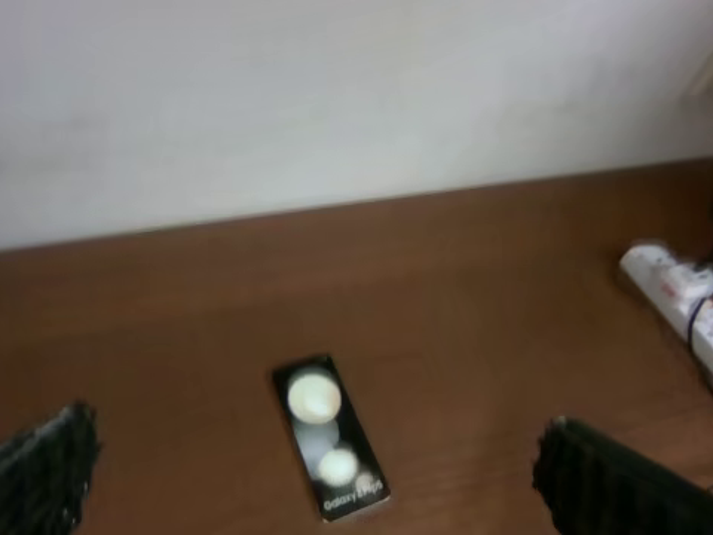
nearer to lens (pixel (560, 436) / pixel (141, 352))	Pixel (560, 436).
camera-nearest of pixel (303, 222) and pixel (277, 431)	Pixel (277, 431).
additional distance pixel (577, 75) beyond pixel (496, 372)	12.4 centimetres.
pixel (314, 262) observed depth	63.7 centimetres.
estimated 3D distance, pixel (577, 75) to pixel (277, 431)	62.2 centimetres.
3D dist pixel (314, 262) to pixel (141, 352)	23.9 centimetres.
